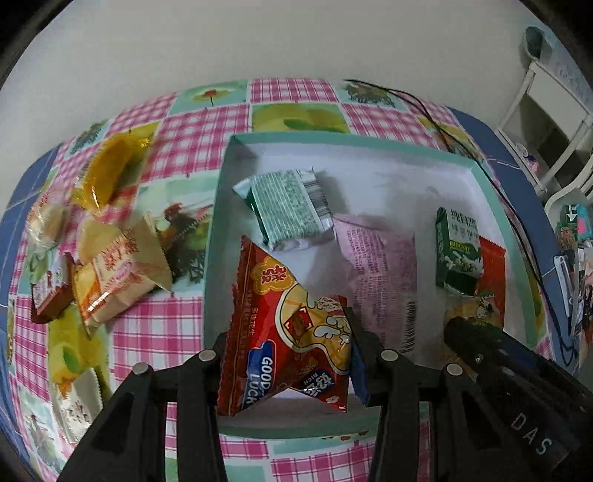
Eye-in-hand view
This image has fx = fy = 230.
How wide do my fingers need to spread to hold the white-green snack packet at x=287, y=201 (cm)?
It measures about 5.0 centimetres.
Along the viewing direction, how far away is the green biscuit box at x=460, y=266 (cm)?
14.2 centimetres or so.
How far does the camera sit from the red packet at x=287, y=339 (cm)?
Depth: 7.6 centimetres.
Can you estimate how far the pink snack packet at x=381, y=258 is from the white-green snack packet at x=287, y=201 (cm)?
Around 7.3 centimetres.
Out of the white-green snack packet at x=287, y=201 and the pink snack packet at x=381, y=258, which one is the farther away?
The white-green snack packet, it's more distant.
